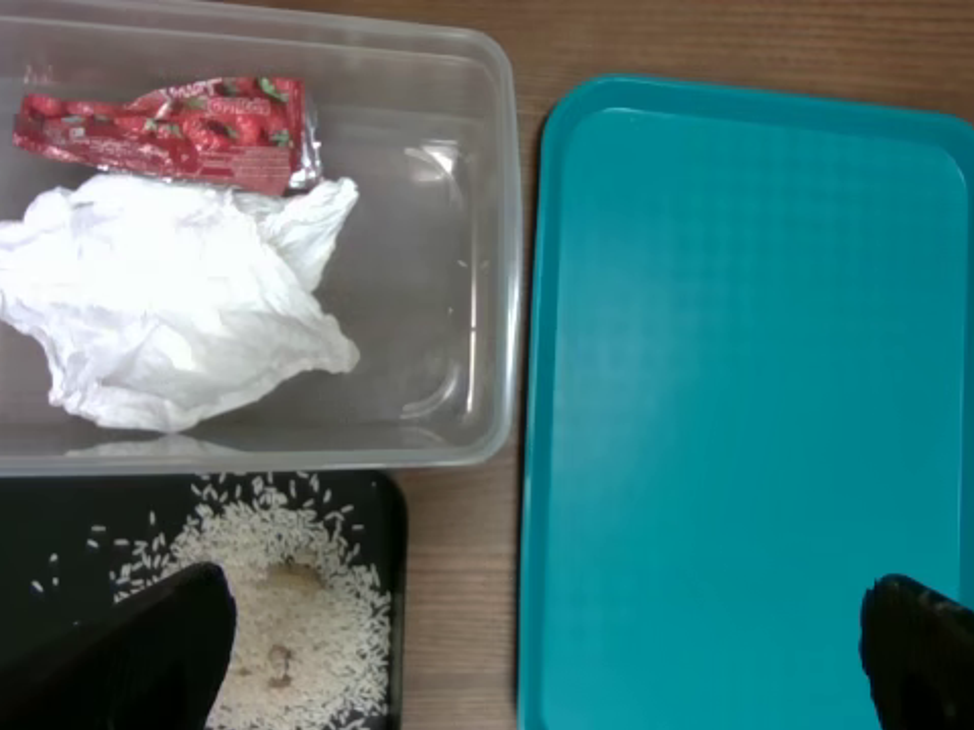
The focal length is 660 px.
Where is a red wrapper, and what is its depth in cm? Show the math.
Pixel: (216, 131)
Edges: (13, 136), (310, 136)
Size in the image = 310 - 13 = 297 px
Actual size ≈ 13.2 cm
Distance = focal length × actual size / size in the image = 660 × 13.2 / 297 = 29.3 cm
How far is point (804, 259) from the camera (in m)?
0.415
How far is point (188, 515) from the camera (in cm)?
35.0
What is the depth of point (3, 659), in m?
0.335
